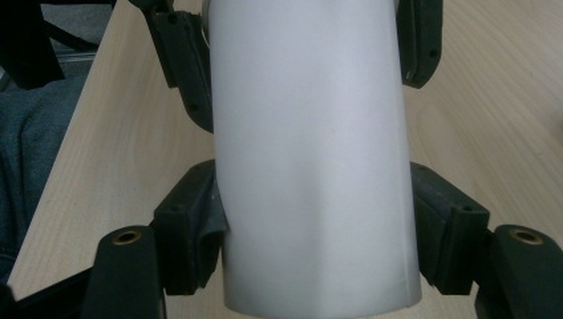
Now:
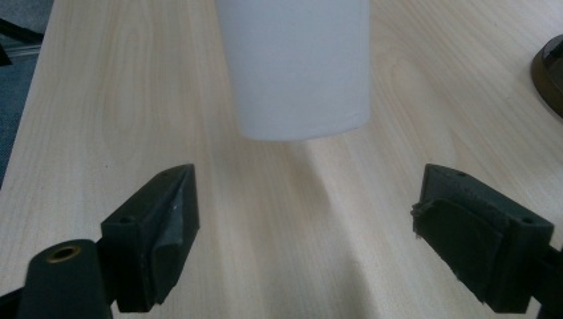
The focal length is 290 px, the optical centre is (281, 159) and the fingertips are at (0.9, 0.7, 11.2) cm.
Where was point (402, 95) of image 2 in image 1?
[427, 141]
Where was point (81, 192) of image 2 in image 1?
[108, 211]
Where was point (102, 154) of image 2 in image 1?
[131, 177]
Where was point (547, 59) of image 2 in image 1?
out of view
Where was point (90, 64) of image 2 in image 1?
[130, 88]
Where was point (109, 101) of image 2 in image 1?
[143, 125]
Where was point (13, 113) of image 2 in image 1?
[59, 125]
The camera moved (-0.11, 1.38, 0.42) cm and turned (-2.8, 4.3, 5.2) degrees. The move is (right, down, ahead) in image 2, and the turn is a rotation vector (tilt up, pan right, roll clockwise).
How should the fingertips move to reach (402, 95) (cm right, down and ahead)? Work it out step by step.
Same point in image 1: (427, 141)
Lens distortion: small
Without the rotation = (427, 141) rotated by (2.8, -4.3, -5.2) degrees = (399, 116)
Parallax in y = 116 - 95 = 21 px
Pixels from centre = 116 - 159 = -43 px
Depth = (focal length * move down - pixels from centre * move ahead) / parallax = (290 * 1.38 - (-43) * 0.42) / 21 = (400.2 - (-18.06)) / 21 = 418.26 / 21 = 19.9 cm
Right of the camera = (x - centre x) * depth / focal length = (402 - 281) * 19.9 / 290 = 8.3 cm
Down from the camera = (y - centre y) * depth / focal length = (95 - 159) * 19.9 / 290 = -4.4 cm
From the fingertips = (right, down, depth) - fingertips = (8.3, -4.4, 19.9) - (0.9, 0.7, 11.2) = (7.4, -5.1, 8.7) cm
Between the fingers? no
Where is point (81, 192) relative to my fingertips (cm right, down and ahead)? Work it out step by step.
Same point in image 1: (108, 211)
Lens distortion: small
Without the rotation = (108, 211) rotated by (2.8, -4.3, -5.2) degrees = (84, 216)
Parallax in y = 216 - 192 = 24 px
Pixels from centre = 216 - 159 = 57 px
Depth = (focal length * move down - pixels from centre * move ahead) / parallax = (290 * 1.38 - 57 * 0.42) / 24 = (400.2 - 23.94) / 24 = 376.26 / 24 = 15.7 cm
Right of the camera = (x - centre x) * depth / focal length = (81 - 281) * 15.7 / 290 = -10.8 cm
Down from the camera = (y - centre y) * depth / focal length = (192 - 159) * 15.7 / 290 = 1.8 cm
From the fingertips = (right, down, depth) - fingertips = (-10.8, 1.8, 15.7) - (0.9, 0.7, 11.2) = (-11.7, 1.1, 4.5) cm
Between the fingers? no
